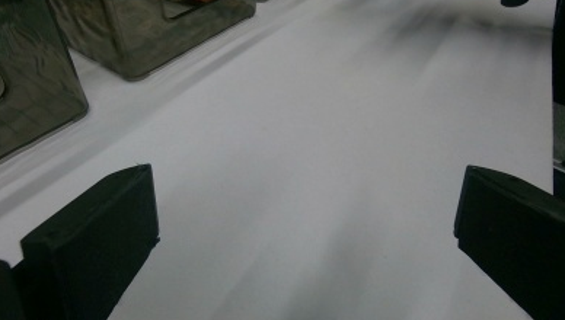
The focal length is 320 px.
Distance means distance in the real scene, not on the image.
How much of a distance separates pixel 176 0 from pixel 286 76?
148 millimetres

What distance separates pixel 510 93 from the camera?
26.6 cm

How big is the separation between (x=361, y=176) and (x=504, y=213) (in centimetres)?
11.5

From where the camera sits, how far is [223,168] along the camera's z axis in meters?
0.179

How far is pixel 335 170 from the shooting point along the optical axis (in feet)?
0.613

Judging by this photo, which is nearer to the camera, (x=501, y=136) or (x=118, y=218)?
(x=118, y=218)

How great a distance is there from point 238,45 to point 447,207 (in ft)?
0.655

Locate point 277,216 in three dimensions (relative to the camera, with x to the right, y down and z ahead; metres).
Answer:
(-0.003, 0.029, 0.163)

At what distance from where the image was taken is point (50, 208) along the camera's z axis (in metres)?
0.150

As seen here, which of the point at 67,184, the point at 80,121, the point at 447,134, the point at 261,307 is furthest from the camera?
the point at 447,134

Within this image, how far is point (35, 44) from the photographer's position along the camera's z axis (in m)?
0.148

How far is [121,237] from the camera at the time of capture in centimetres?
6.9

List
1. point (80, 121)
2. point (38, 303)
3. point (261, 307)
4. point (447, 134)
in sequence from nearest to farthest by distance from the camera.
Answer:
point (38, 303)
point (261, 307)
point (80, 121)
point (447, 134)

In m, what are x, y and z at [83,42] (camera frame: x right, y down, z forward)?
(-0.138, -0.082, 0.215)

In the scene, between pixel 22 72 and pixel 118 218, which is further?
pixel 22 72

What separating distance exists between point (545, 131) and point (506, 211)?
0.224 m

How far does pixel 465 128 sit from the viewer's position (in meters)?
0.228

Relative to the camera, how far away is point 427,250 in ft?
0.526

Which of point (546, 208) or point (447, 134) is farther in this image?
point (447, 134)

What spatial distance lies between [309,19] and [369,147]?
6.77 inches

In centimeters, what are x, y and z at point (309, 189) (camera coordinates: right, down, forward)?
(1.5, 1.7, 17.6)

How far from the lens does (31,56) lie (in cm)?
14.9
